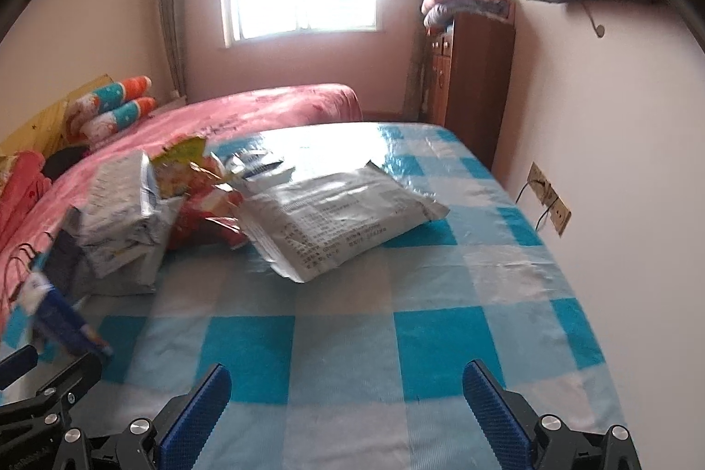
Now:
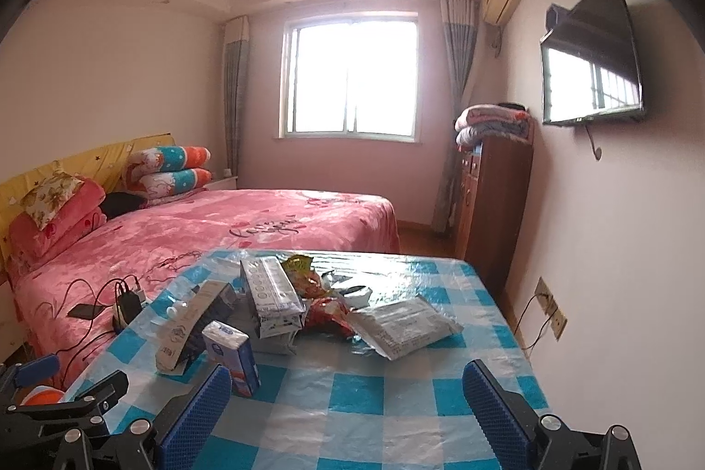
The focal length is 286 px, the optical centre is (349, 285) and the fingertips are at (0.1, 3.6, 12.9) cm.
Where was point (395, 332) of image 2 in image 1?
[313, 225]
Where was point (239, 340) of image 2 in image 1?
[38, 298]
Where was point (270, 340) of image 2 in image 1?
[116, 278]
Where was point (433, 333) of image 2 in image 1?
[392, 219]
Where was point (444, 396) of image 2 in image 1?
[418, 354]
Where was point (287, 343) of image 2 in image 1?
[140, 276]
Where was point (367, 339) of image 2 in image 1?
[263, 244]
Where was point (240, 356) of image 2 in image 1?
[47, 322]
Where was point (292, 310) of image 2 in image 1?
[128, 221]
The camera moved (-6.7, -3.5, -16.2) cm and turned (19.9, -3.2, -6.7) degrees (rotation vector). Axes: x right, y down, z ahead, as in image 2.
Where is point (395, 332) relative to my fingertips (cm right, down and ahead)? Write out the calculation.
In image 1: (313, 225)
Lens distortion: small
Corrected for the turn = (313, 225) rotated by (-19.9, 3.2, 6.7) degrees = (331, 323)
Shift in x = 331 - 395 = -64 px
Pixels from centre = 331 - 349 = -18 px
Depth = (focal length · move right - pixels from centre · move ahead) / shift = (286 · (-6.7) - (-18) · (-16.2)) / (-64) = (-1916.2 - 291.6) / (-64) = -2207.8 / (-64) = 34.5 cm
Right of the camera = (x - centre x) · depth / focal length = (395 - 349) · 34.5 / 286 = 5.5 cm
Down from the camera = (y - centre y) · depth / focal length = (332 - 285) · 34.5 / 286 = 5.7 cm
From the fingertips = (right, down, depth) - fingertips = (5.5, 5.7, 34.5) - (0.1, 3.6, 12.9) = (5.4, 2.1, 21.6) cm
Between the fingers? no
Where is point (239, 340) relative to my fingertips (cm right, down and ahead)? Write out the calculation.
In image 1: (38, 298)
Lens distortion: too large to triangulate
Estimated depth ≈ 25.0 cm
Right of the camera ≈ -10.3 cm
Down from the camera ≈ 5.2 cm
From the fingertips = (right, down, depth) - fingertips = (-10.3, 5.2, 25.0) - (0.1, 3.6, 12.9) = (-10.4, 1.6, 12.1) cm
Between the fingers? no
